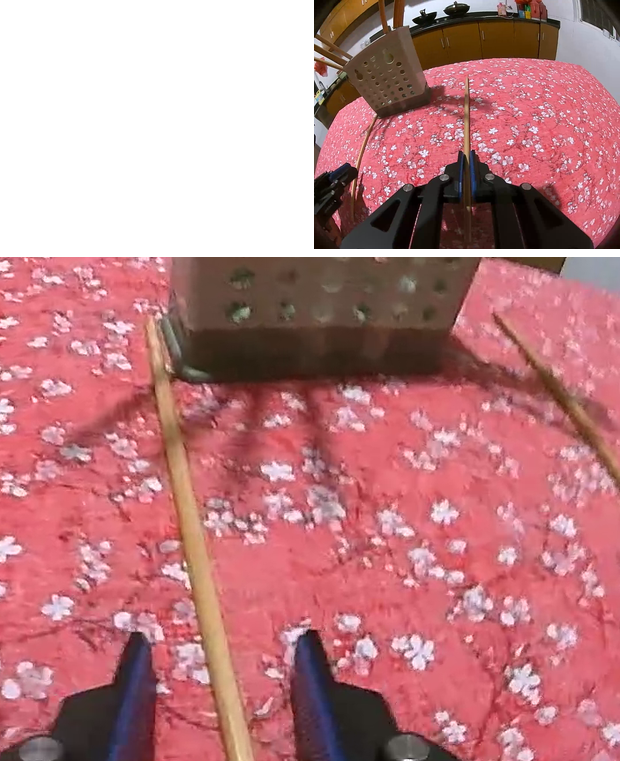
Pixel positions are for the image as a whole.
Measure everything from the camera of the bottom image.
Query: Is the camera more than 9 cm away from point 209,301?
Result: Yes.
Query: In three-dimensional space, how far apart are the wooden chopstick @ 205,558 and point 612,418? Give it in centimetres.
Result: 25.1 cm.
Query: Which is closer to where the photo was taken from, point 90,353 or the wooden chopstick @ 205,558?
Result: The wooden chopstick @ 205,558.
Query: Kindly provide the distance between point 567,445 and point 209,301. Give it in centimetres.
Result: 17.7 cm.
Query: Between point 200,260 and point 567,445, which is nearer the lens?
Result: Point 200,260.
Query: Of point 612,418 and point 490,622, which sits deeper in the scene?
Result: Point 612,418.
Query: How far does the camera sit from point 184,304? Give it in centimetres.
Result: 19.3 cm.
